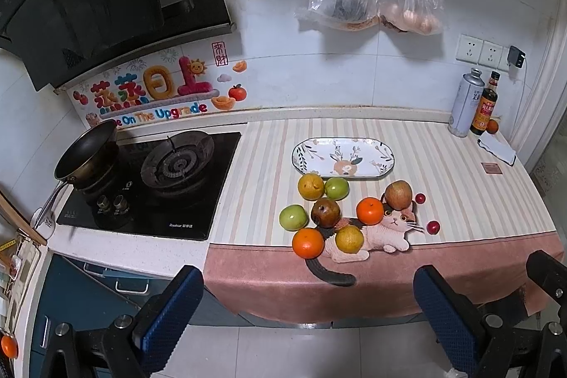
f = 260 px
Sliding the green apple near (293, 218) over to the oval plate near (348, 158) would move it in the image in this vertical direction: up.
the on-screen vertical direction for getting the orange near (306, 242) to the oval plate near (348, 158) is up
